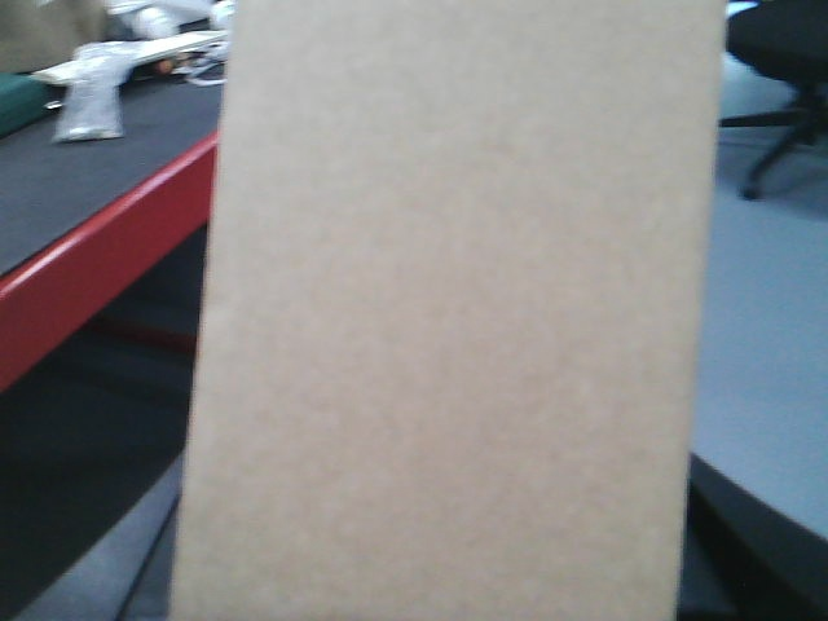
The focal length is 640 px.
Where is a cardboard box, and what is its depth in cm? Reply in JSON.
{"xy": [454, 311], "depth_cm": 7.1}
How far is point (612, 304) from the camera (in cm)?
7.1
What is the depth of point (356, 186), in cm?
7.2
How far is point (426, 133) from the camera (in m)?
0.072
